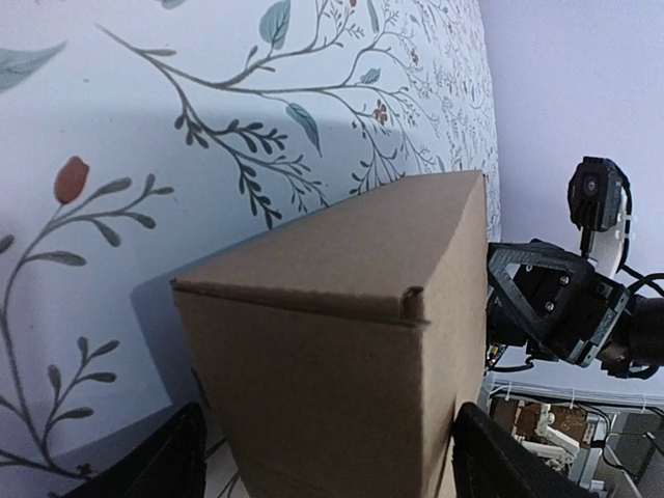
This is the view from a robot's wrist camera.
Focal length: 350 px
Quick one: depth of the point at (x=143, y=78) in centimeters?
7.8 centimeters or so.
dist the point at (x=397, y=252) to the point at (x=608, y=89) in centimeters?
Close to 73.9 centimeters.
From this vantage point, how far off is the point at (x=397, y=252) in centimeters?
Depth: 7.0 centimeters.
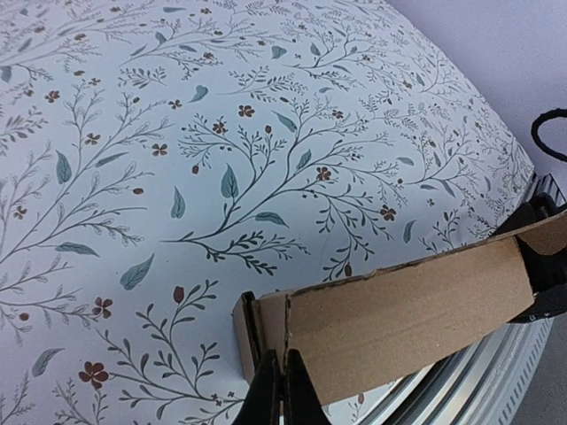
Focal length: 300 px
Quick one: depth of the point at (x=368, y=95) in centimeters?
35.9 centimeters or so.
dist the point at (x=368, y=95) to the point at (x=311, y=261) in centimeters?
Close to 24.2 centimeters.
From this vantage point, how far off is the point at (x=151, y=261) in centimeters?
Depth: 19.5 centimeters.
